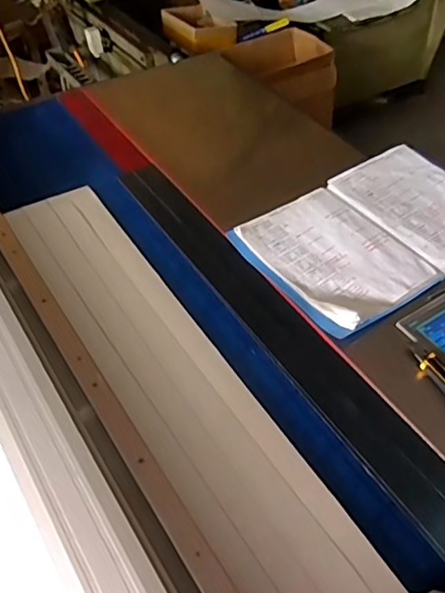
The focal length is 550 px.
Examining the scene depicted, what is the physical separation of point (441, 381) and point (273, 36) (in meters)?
1.81

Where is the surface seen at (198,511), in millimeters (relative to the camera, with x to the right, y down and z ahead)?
(-27, 256, 652)

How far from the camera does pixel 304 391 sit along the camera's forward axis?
75.8cm

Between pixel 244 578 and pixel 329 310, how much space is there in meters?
0.40

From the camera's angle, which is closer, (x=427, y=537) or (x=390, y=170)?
(x=427, y=537)

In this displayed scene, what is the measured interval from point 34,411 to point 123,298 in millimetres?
292

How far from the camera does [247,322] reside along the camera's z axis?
0.85 m

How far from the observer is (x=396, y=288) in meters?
0.86

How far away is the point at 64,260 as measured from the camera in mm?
980

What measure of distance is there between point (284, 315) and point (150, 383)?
0.23 meters

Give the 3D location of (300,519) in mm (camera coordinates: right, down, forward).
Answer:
(92, 263, 631)

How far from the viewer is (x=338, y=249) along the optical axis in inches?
36.71

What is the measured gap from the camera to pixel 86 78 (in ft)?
7.46

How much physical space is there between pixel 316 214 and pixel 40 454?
0.62 meters

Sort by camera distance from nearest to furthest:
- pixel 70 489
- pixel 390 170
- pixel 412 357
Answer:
pixel 70 489 < pixel 412 357 < pixel 390 170

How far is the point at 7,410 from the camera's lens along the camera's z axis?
0.66 metres

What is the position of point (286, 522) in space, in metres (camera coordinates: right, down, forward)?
(0.075, 0.266, 0.632)

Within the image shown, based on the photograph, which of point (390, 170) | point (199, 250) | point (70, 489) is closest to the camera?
point (70, 489)

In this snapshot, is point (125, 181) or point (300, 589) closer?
point (300, 589)

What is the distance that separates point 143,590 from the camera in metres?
0.51

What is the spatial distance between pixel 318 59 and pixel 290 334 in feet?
5.02

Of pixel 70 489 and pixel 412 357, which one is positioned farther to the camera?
pixel 412 357

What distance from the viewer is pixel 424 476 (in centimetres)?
65.4
